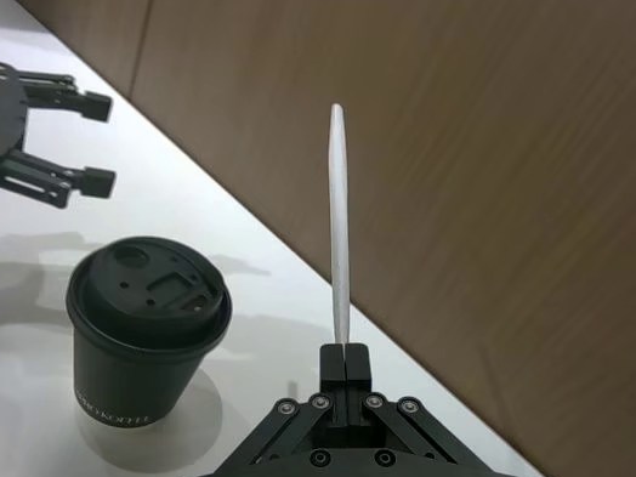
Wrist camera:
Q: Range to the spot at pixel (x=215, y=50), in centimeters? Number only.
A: 51.5
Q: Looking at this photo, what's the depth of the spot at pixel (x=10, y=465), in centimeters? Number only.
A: 24.7
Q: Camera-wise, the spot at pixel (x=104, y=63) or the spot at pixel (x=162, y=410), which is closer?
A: spot at pixel (x=162, y=410)
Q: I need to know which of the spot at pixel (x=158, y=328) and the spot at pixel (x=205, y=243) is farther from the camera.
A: spot at pixel (x=205, y=243)
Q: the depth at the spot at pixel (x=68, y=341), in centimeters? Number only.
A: 32.0
